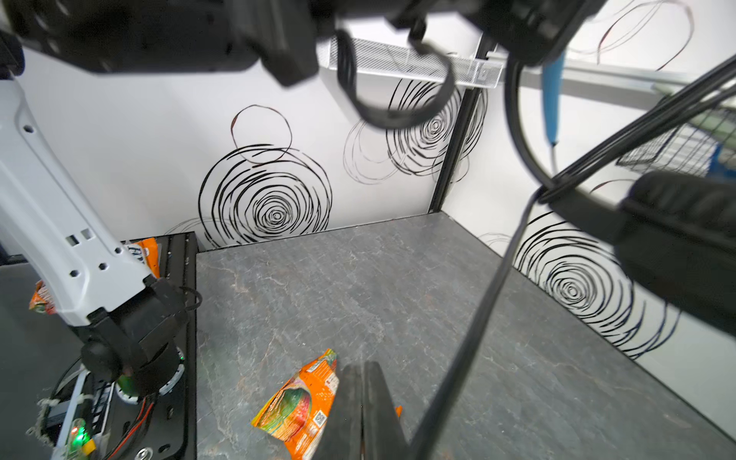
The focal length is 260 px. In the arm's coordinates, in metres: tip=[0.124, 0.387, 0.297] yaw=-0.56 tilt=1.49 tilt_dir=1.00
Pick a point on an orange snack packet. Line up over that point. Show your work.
Orange snack packet: at (292, 417)
Going straight down, the gripper lands: below the picture
Gap right in the picture ≈ -0.041 m
Gap up in the picture ≈ 0.091 m
Picture right, in the arm's axes = (cos(yaw), sin(yaw)) = (cos(-0.56), sin(-0.56)) = (0.847, -0.531)
Picture up, in the arm's axes = (-sin(yaw), cos(yaw)) = (0.531, 0.847)
Move = gap right * picture right + gap up * picture up = -0.041 * (0.847, -0.531) + 0.091 * (0.531, 0.847) = (0.014, 0.099) m
Goal = tip + move = (0.124, 0.387) + (0.014, 0.099) = (0.138, 0.486) m
Distance to move = sqrt(0.014^2 + 0.099^2) = 0.100 m
Already lined up (within 0.02 m)? 0.100 >= 0.02, so no
